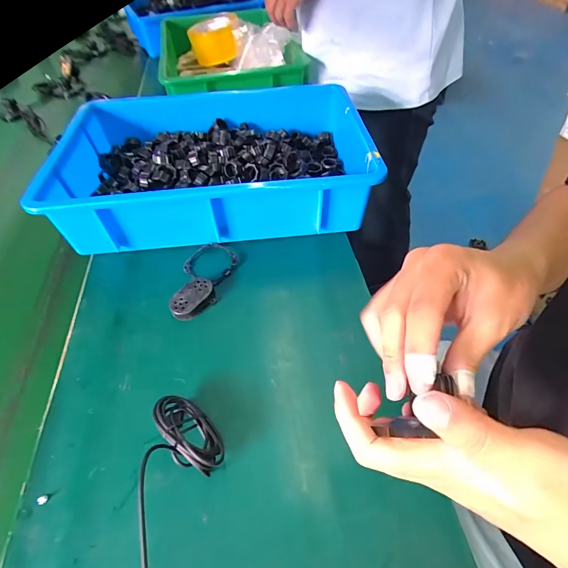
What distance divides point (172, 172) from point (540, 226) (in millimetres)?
429

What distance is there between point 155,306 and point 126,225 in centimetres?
10.7

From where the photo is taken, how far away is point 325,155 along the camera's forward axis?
21.92 inches

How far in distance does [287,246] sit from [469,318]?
0.958ft

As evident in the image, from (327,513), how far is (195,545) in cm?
10.2

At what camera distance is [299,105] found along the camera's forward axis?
57.0 cm

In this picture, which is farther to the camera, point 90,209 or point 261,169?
point 261,169

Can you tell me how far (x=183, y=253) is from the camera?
449mm

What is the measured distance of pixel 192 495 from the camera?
0.892 ft

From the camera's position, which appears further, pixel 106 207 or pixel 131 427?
pixel 106 207

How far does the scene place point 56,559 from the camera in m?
0.251

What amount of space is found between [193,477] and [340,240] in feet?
1.060

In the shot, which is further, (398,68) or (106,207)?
(398,68)

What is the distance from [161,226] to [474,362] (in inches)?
14.28

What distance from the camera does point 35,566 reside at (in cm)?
24.9

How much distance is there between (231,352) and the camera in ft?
1.156

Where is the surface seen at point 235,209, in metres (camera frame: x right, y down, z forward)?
(-0.059, -0.089, 0.409)

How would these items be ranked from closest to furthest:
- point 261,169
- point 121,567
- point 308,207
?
1. point 121,567
2. point 308,207
3. point 261,169

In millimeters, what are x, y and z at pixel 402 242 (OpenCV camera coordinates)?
(337, -118, 966)

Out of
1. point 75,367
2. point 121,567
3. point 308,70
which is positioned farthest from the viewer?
point 308,70

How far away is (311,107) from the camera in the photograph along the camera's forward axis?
0.573m

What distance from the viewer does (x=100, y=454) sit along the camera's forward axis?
29.6cm

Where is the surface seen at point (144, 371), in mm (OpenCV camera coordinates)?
(-141, 89, 344)
